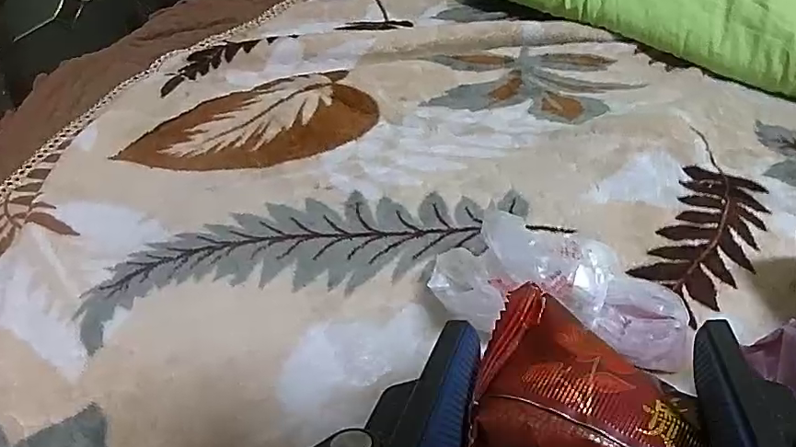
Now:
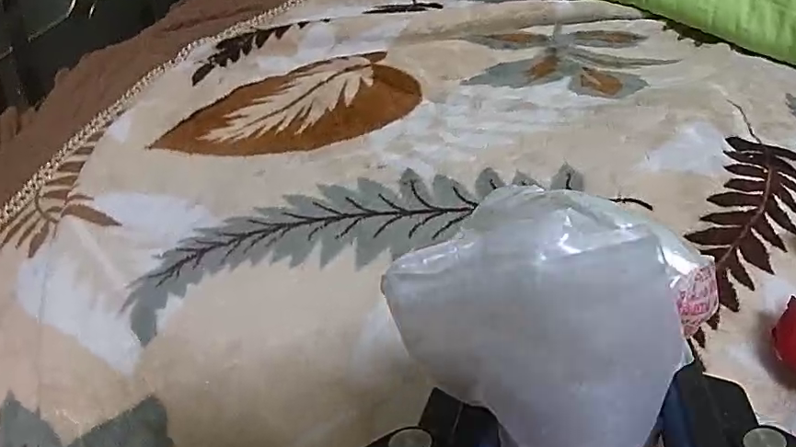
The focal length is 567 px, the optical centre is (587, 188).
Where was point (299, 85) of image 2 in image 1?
[260, 101]
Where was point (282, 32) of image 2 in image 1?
[251, 47]
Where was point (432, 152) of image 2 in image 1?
[380, 174]
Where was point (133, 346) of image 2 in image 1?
[80, 355]
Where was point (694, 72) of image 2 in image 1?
[659, 97]
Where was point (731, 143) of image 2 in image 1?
[688, 172]
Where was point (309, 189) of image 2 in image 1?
[257, 208]
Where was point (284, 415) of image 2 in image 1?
[212, 431]
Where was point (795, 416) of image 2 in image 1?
out of view
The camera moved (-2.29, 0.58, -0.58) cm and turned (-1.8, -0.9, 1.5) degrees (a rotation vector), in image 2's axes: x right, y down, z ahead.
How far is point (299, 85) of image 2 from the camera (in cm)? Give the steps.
Match in image 1: (260, 101)
Lens distortion: too large to triangulate
Depth ≈ 32.8 cm
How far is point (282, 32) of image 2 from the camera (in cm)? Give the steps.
Match in image 1: (251, 47)
Lens distortion: too large to triangulate
Depth ≈ 38.1 cm
